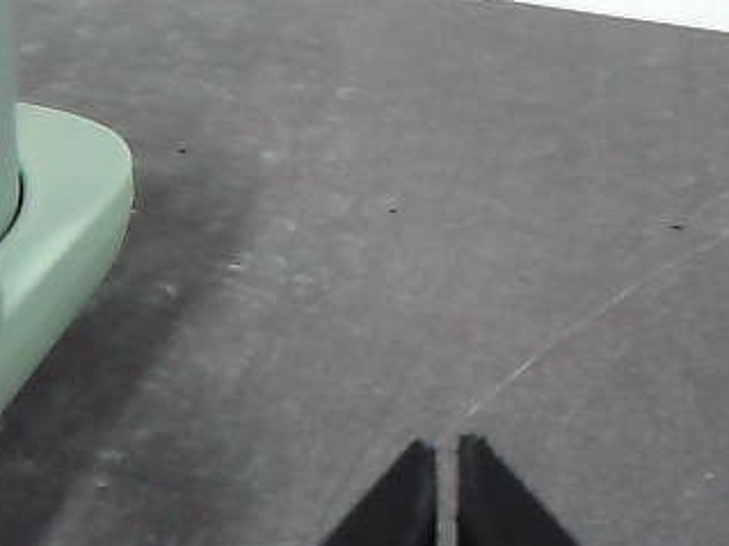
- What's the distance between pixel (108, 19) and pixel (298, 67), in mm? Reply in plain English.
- As the crow flies, pixel (108, 19) to pixel (298, 67) is 120 millimetres.
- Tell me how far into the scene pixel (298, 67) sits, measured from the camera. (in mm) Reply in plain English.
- Measured from the camera, pixel (298, 67) is 575 millimetres away.
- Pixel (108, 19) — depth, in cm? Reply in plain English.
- The distance from the camera to pixel (108, 19) is 60.7 centimetres.
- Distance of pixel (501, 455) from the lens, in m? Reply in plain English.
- Pixel (501, 455) appears at a camera distance of 0.323 metres.
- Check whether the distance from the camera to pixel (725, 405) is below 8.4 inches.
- nope
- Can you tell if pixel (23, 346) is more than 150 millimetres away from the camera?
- yep
